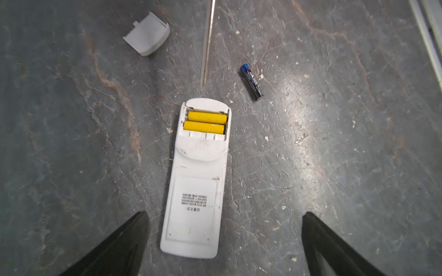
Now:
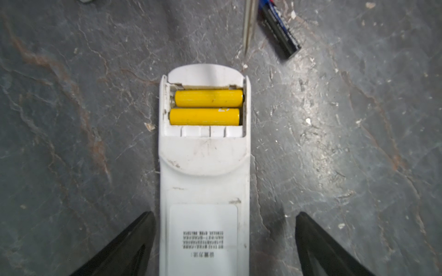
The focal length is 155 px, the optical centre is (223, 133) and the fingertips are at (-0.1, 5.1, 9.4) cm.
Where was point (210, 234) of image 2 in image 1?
[198, 197]
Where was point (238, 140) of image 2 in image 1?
[221, 142]
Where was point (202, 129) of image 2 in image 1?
[201, 134]
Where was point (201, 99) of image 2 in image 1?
[203, 117]
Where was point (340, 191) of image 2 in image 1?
[283, 184]
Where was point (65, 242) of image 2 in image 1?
[103, 198]
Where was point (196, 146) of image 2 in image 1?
[197, 142]
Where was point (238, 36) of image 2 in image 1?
[228, 84]
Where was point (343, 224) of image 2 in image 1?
[285, 206]
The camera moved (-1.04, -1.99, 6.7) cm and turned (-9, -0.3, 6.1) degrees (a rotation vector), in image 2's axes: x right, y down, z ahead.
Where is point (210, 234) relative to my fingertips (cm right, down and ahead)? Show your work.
In image 1: (198, 197)
Lens distortion: small
Without the rotation = (198, 197) rotated by (9, 0.3, -6.1) degrees = (205, 172)
Shift in y = 172 - 234 = -62 px
Pixels from centre = 172 - 133 = 39 px
Depth = (focal length · move down - pixels from centre · move ahead) / shift = (155 · (-1.99) - 39 · 6.7) / (-62) = (-308.45 - 261.3) / (-62) = -569.75 / (-62) = 9.2 cm
Right of the camera ≈ -0.8 cm
Down from the camera ≈ 5.6 cm
Offset = (right, down, depth) - fingertips = (-0.8, 5.6, 9.2) - (-0.1, 5.1, 9.4) = (-0.7, 0.5, -0.2) cm
Between the fingers? yes
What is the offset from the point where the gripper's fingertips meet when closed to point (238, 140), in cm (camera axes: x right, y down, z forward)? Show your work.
In image 1: (221, 142)
Lens distortion: small
Without the rotation = (221, 142) rotated by (9, 0.3, -6.1) degrees = (221, 118)
Shift in y = 118 - 140 = -22 px
Pixels from centre = 118 - 133 = -15 px
Depth = (focal length · move down - pixels from centre · move ahead) / shift = (155 · (-1.99) - (-15) · 6.7) / (-22) = (-308.45 - (-100.5)) / (-22) = -207.95 / (-22) = 9.5 cm
Right of the camera = (x - centre x) · depth / focal length = (238 - 223) · 9.5 / 155 = 0.9 cm
Down from the camera = (y - centre y) · depth / focal length = (140 - 133) · 9.5 / 155 = 0.4 cm
Offset = (right, down, depth) - fingertips = (0.9, 0.4, 9.5) - (-0.1, 5.1, 9.4) = (1.0, -4.7, 0.1) cm
Between the fingers? no
